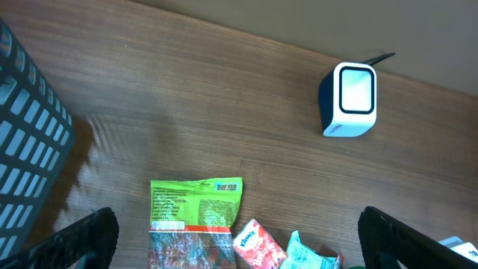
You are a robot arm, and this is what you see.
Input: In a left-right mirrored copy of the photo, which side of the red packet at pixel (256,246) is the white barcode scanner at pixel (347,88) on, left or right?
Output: Left
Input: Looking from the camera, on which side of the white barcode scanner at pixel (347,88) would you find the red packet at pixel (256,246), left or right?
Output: Left
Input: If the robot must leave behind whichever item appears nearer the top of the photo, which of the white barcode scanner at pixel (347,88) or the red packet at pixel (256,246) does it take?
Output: The red packet
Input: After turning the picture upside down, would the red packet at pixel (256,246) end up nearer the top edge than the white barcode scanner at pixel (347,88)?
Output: Yes
